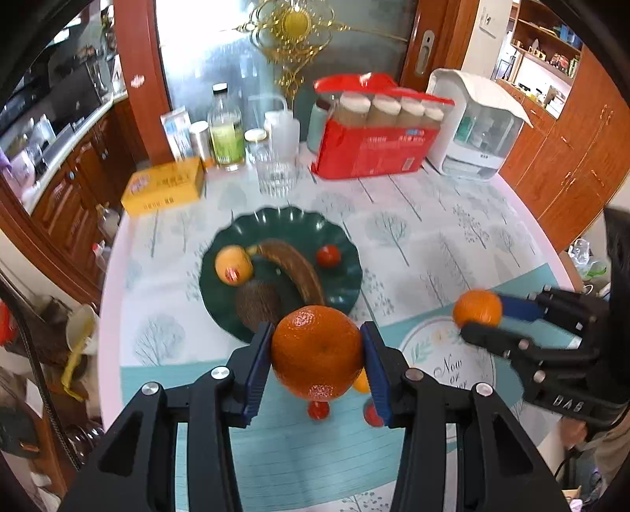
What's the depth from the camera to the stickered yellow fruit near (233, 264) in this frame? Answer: 31.8cm
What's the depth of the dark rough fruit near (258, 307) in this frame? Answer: 28.1cm
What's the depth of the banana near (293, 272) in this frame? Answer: 33.3cm
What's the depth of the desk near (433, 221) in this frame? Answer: 46.6cm
